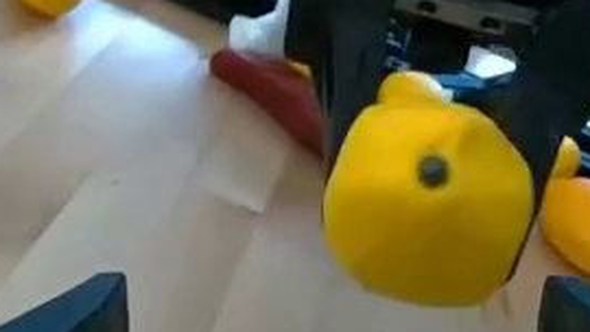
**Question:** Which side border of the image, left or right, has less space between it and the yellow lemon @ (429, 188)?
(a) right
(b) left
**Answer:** a

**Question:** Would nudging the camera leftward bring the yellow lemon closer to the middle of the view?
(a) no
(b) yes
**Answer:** a

